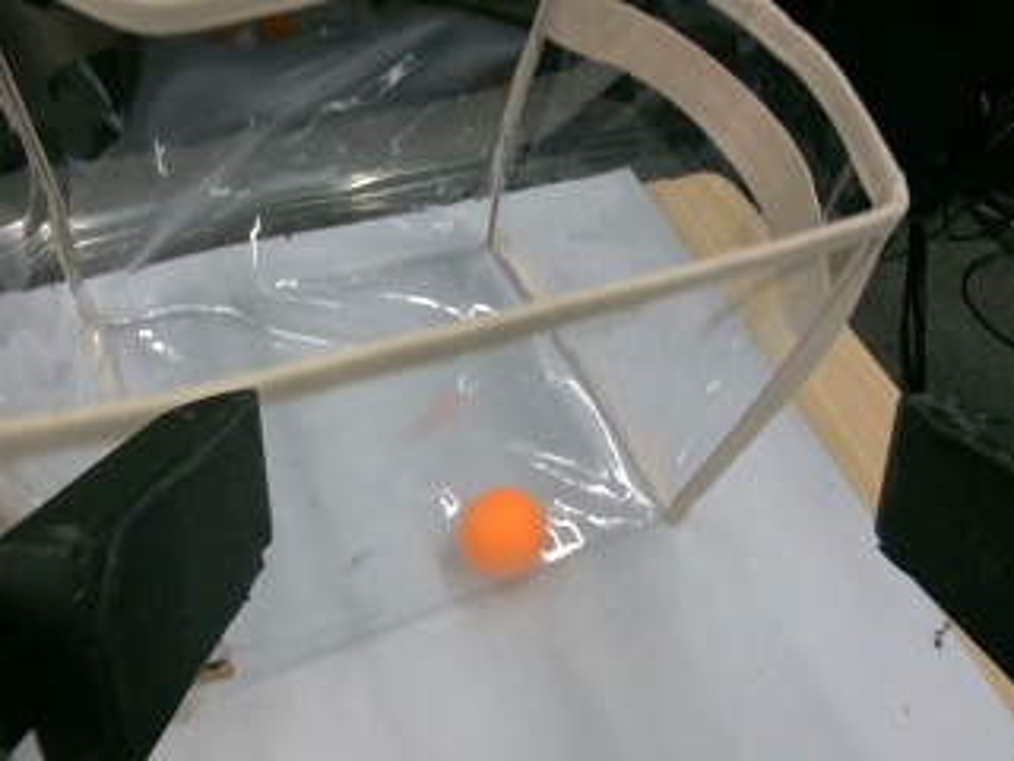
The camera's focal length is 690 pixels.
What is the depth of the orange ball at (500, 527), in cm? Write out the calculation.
Real size ≈ 4.1 cm
Edge pixels: (500, 489), (500, 578)
Size in the image = 578 - 489 = 89 px
Distance = focal length · real size / size in the image = 690 · 4.1 / 89 = 31.8 cm
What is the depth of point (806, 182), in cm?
25.2
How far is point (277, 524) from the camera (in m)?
0.32
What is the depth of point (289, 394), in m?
0.13
